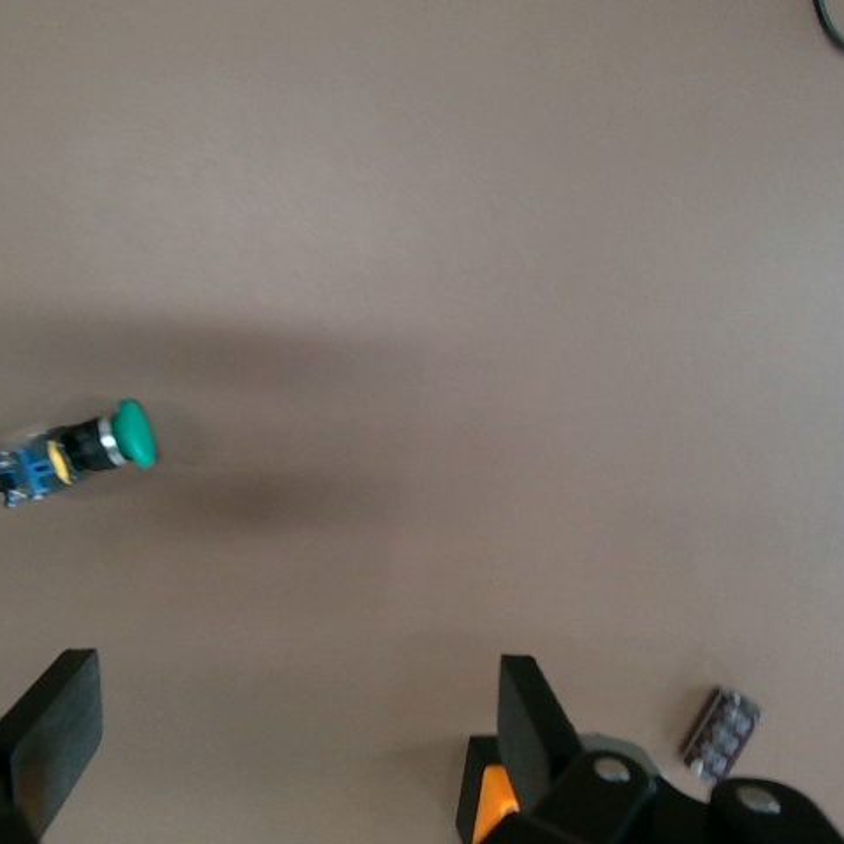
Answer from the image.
Gripper needs to go left or right to reach the small black chip?
right
After a 200 millimetres push forward along its pointing axis, is the end effector still shy of the small black chip? Reply YES or NO.
YES
